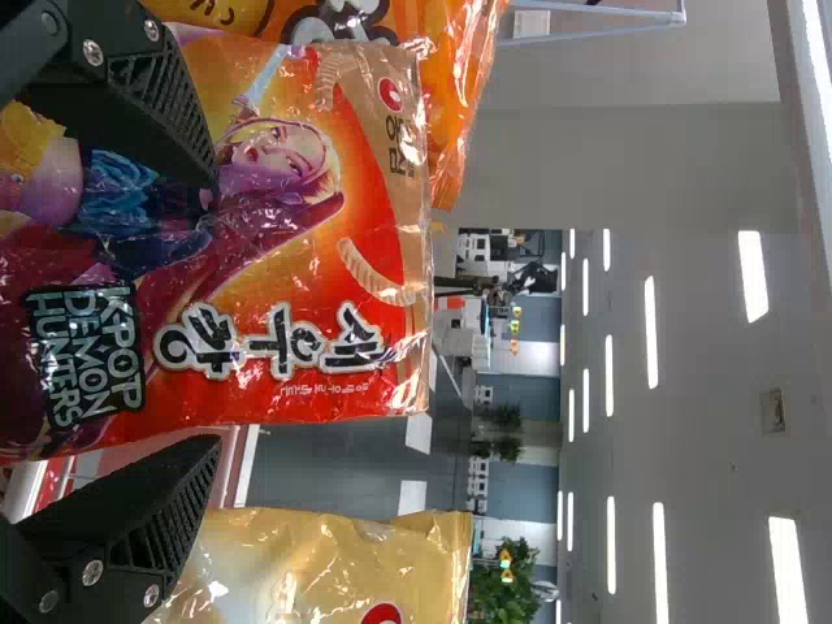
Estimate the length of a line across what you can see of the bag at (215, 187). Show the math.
Actual size ≈ 14.7 cm
Opposite edges: (215, 33), (215, 424)
Size in pixels = 424 − 33 = 391 px
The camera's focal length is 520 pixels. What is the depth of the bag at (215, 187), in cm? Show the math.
Depth = focal length × actual size ÷ size in pixels = 520 × 14.7 ÷ 391 = 19.5 cm
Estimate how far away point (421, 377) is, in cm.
22.8
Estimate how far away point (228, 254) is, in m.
0.186
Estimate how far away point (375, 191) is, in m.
0.205
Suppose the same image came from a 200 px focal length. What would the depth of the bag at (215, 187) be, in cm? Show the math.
Depth = focal length × actual size ÷ size in pixels = 200 × 14.7 ÷ 391 = 7.5 cm
